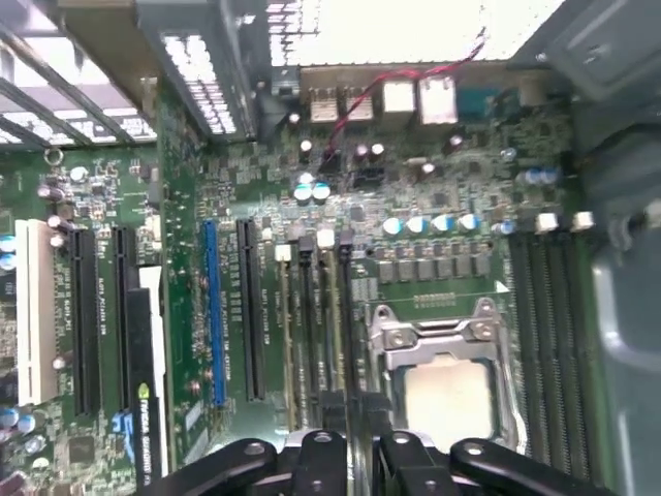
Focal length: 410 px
Query: Depth-wise, which is further back, the spot at pixel [324, 217] or the spot at pixel [57, 44]? Answer in JSON.
Result: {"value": "spot at pixel [324, 217]"}
Query: What's the z-distance of the processor socket at [439, 382] from the camera? (in metres) Answer in JSON.
Result: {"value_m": 0.208}
Query: What's the depth to the spot at pixel [229, 404]? (in metres) Answer in JSON.
Result: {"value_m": 0.207}
Query: Give me the range from the camera to the spot at pixel [324, 367]. (in metres) Answer in JSON.
Result: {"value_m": 0.210}
Query: Report the depth value at the spot at pixel [518, 366]. (in metres) Answer in JSON.
Result: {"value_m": 0.218}
Query: Estimate the camera's range to the spot at pixel [522, 74]. (in metres) Answer in JSON.
Result: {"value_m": 0.204}
